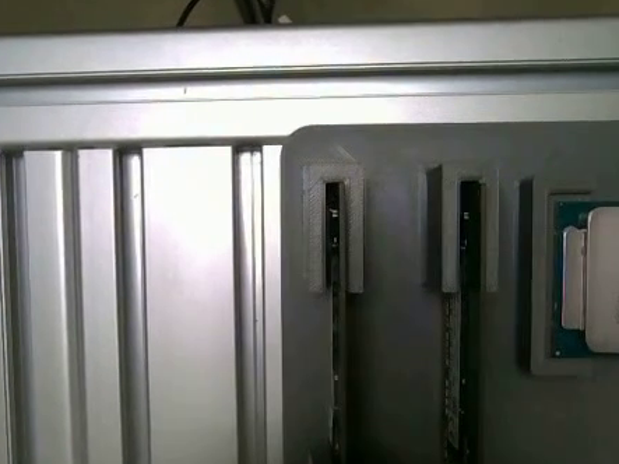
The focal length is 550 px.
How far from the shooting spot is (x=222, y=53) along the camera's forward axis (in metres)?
0.179

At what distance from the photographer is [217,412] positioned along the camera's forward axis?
0.594 ft

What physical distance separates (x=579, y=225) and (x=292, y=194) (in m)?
0.082

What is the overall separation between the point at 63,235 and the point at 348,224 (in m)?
0.100

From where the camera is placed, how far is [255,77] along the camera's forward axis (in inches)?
7.14

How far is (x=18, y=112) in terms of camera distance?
0.183m

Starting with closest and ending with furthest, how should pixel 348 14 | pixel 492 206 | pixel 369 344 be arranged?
pixel 492 206, pixel 369 344, pixel 348 14

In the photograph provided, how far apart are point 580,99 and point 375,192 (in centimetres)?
7.1

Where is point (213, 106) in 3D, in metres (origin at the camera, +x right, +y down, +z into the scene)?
(-0.031, -0.040, 0.181)

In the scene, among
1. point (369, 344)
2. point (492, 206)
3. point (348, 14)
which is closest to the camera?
point (492, 206)

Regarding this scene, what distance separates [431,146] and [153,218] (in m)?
0.093

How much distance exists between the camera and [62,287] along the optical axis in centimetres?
18.4

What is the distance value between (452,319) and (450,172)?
0.042 meters

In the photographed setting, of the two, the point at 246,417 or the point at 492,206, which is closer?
the point at 492,206

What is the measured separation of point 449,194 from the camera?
0.148m

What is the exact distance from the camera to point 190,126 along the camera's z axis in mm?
181

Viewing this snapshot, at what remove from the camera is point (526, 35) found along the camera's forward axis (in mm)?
175

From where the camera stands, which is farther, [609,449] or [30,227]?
[30,227]

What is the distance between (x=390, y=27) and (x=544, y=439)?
13.6cm

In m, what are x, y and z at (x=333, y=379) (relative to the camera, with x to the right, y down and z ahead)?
(0.007, 0.044, 0.160)

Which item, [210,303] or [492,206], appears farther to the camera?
[210,303]

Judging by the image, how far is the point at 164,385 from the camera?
7.16 inches

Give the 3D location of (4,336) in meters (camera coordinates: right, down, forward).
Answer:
(-0.105, 0.036, 0.184)
